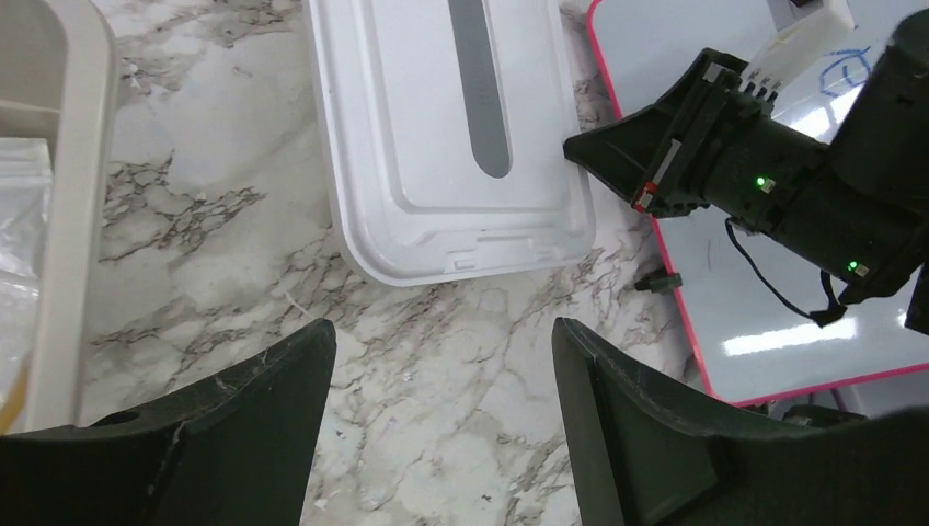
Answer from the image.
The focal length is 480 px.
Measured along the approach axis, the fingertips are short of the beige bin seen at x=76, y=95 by 5 centimetres.
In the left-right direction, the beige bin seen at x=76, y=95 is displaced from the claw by 11 centimetres to the left.
